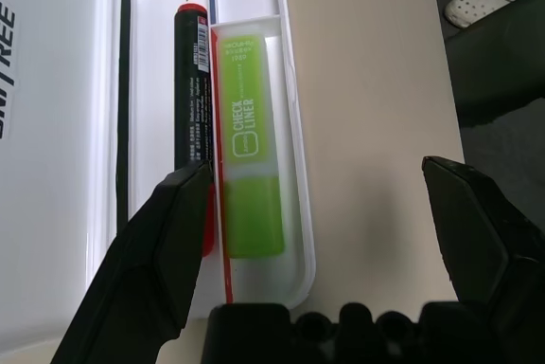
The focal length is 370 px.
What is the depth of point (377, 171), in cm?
17.4
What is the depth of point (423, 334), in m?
0.060
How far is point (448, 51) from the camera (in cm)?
37.4
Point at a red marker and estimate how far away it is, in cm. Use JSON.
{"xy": [194, 110], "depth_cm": 17.1}
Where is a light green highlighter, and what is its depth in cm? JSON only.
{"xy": [251, 152], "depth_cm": 16.6}
